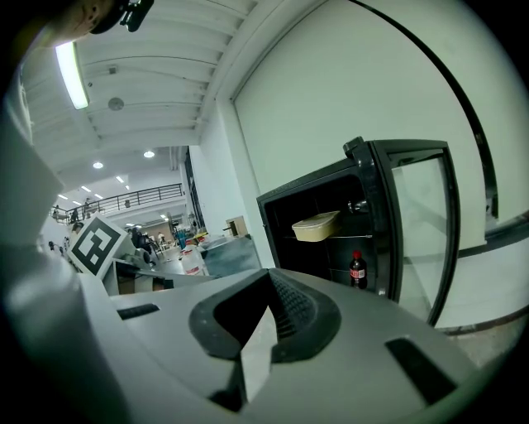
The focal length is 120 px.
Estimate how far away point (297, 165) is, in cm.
93.5
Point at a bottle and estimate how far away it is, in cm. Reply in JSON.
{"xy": [357, 271], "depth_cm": 36.1}
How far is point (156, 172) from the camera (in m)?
4.738
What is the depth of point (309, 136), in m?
0.796
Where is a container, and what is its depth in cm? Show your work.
Location: (316, 225)
Edges: (296, 236), (340, 220)
Apparent size = √((340 - 296)² + (236 - 220)²) = 47 px
Physical size ≈ 13.8 cm
Distance from the camera = focal length × physical size / apparent size = 120 × 13.8 / 47 = 35.2 cm
